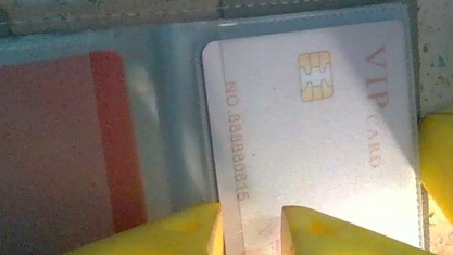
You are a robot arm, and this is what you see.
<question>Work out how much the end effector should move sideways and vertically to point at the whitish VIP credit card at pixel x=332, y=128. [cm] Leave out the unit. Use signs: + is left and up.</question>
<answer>-2.0, +1.3</answer>
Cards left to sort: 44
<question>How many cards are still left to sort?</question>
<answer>44 cards</answer>
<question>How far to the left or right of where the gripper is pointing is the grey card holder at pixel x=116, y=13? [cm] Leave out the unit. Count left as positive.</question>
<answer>+2.9</answer>
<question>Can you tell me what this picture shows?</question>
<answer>A close-up of a clear plastic holder with a whitish card on the right and a reddish one on the left, with yellow gripper fingers at the edge of the view.</answer>
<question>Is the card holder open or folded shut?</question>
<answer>It's open.</answer>
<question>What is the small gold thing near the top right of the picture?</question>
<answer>A card's chip.</answer>
